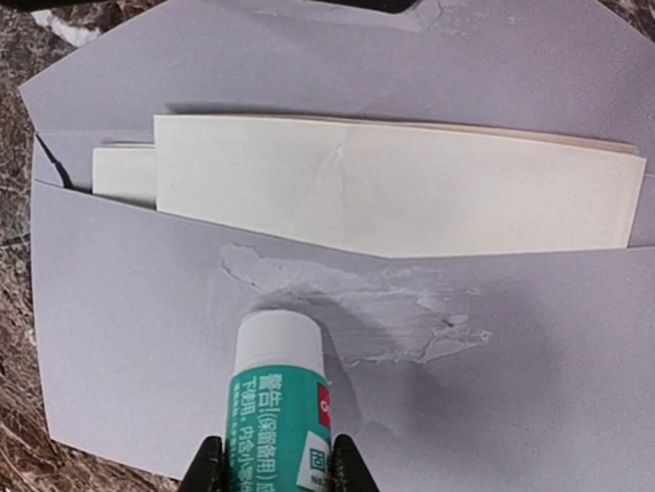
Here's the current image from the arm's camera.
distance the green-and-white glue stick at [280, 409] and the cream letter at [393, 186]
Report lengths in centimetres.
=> 5.8 centimetres
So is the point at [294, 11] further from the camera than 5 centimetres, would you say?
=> Yes
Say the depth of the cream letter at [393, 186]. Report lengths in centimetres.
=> 11.0 centimetres
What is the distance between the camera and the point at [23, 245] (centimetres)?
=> 12.7 centimetres
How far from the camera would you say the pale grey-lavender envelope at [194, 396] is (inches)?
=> 5.0 inches
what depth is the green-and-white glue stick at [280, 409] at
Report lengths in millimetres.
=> 88 millimetres
